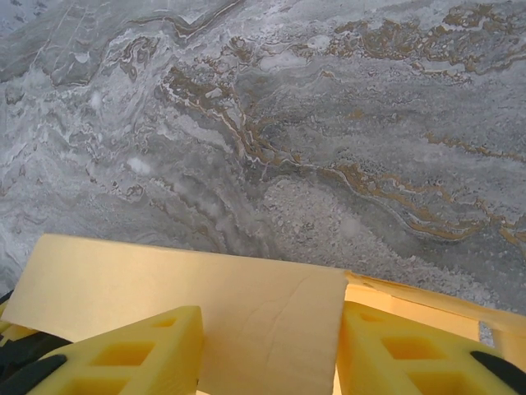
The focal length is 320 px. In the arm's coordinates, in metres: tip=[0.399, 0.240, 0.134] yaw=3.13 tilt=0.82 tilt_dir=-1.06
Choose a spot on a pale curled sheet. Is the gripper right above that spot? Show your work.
Pale curled sheet: at (273, 312)
Spot straight below the gripper: (267, 319)
Offset right in the image ≈ 0.005 m
Offset up in the image ≈ 0.003 m
Image right, in the arm's axes = (cos(yaw), sin(yaw)) = (cos(3.13), sin(3.13)) = (-1.000, 0.012)
Image up, in the arm's axes = (-sin(yaw), cos(yaw)) = (-0.012, -1.000)
Move = offset right · image right + offset up · image up = 0.005 · (-1.000, 0.012) + 0.003 · (-0.012, -1.000) = (-0.005, -0.003) m
Target = tip + move = (0.399, 0.240) + (-0.005, -0.003) = (0.394, 0.237) m
Distance to move = √((-0.005)² + (-0.003)²) = 0.006 m
Lined up (within 0.02 m)? 0.006 < 0.02, so yes
